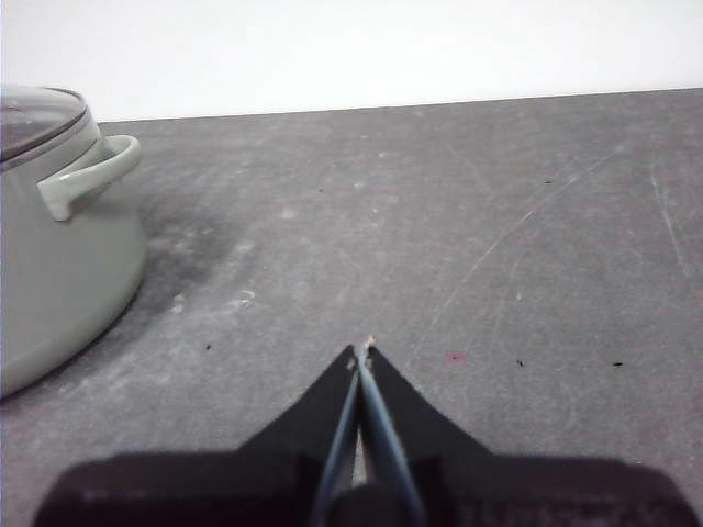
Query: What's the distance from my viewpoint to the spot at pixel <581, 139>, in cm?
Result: Approximately 55.9 centimetres.
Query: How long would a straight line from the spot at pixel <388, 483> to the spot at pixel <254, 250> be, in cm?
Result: Approximately 34.8 centimetres.
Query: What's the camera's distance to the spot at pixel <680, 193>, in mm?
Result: Approximately 437 millimetres.
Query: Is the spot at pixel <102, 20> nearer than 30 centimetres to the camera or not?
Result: No.
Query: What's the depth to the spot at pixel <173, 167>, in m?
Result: Approximately 0.609 metres.
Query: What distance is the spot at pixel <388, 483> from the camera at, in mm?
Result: Approximately 93 millimetres.
